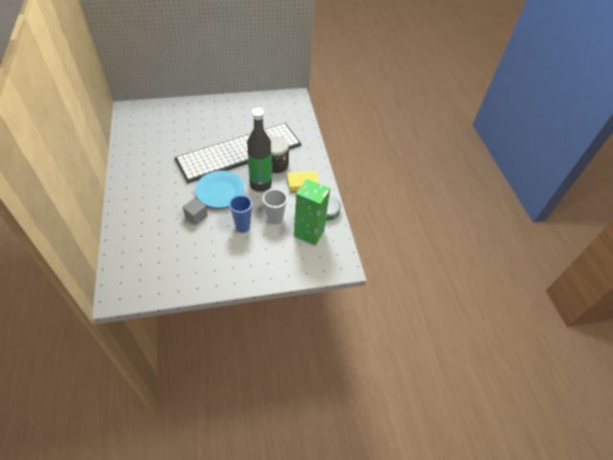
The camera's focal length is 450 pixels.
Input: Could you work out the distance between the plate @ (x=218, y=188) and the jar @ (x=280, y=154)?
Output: 0.8 ft
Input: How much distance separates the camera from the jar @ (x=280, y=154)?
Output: 4.9 ft
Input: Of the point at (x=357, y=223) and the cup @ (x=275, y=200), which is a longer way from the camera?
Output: the point at (x=357, y=223)
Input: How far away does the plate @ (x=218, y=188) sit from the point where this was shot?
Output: 4.9 ft
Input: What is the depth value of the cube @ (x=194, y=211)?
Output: 4.5 ft
